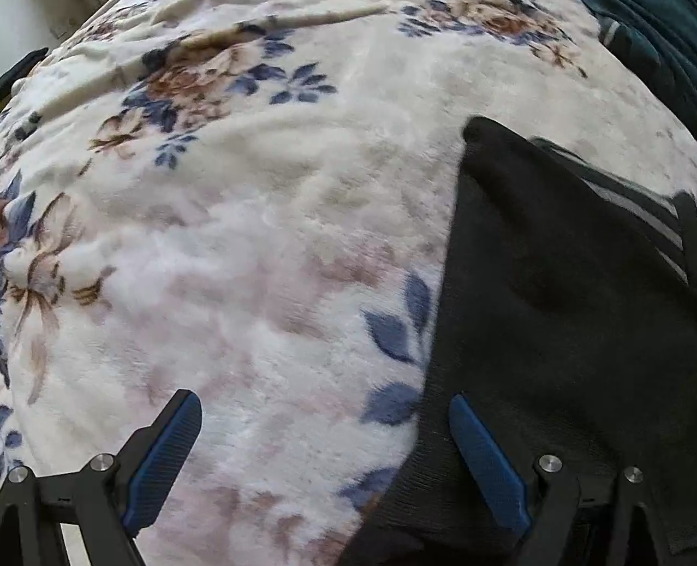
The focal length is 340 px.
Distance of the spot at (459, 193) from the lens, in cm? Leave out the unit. 15.9
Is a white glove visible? no
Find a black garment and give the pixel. (565, 321)
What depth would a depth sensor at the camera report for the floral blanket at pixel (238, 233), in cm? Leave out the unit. 14.8
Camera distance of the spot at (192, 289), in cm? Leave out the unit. 13.9
